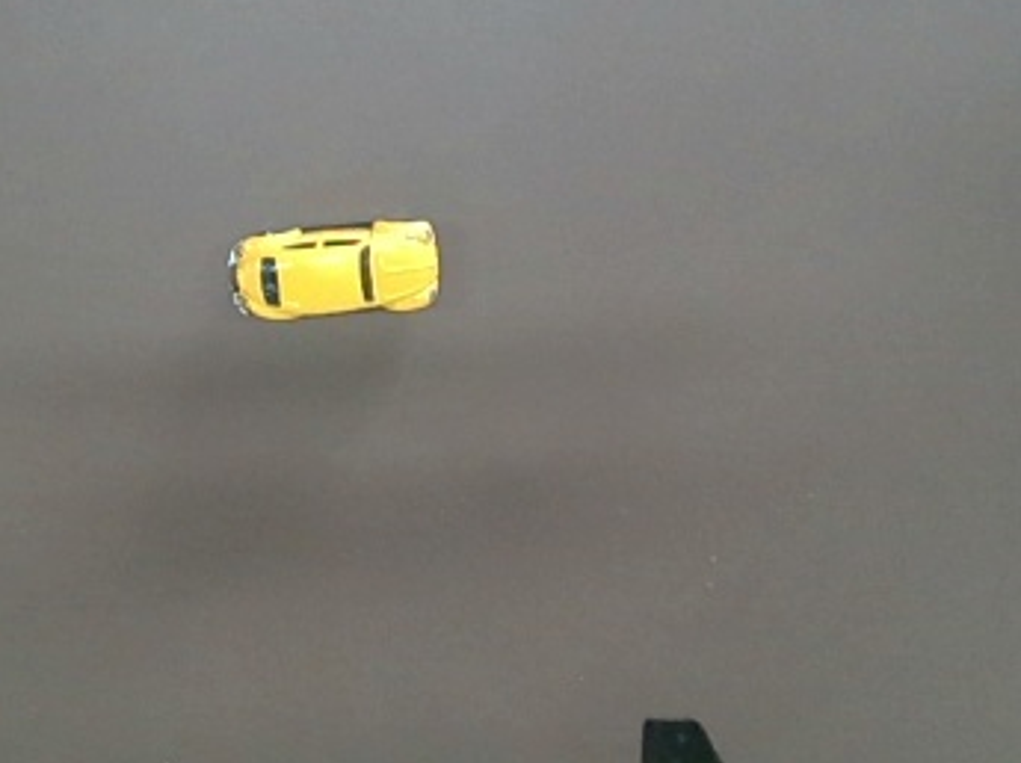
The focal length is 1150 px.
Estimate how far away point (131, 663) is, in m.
0.667
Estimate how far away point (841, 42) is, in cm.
59.6
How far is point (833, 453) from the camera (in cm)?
64.2
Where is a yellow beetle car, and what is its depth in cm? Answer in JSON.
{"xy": [374, 264], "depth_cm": 58.8}
